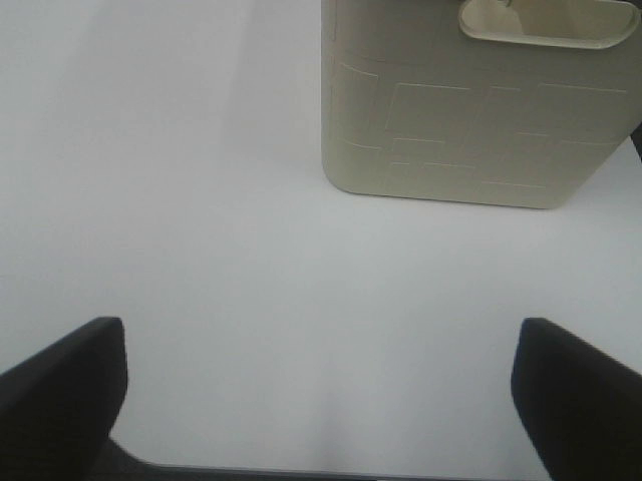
the surface at (500, 340) distance to camera: 348 mm
farther target (the surface at (267, 232), the beige basket located at (451, 130)): The surface at (267, 232)
estimated depth of the surface at (521, 153): 349 mm
the beige basket located at (451, 130) to the surface at (267, 232) straight line: 156 mm
the surface at (528, 84) z distance from camera: 292 mm
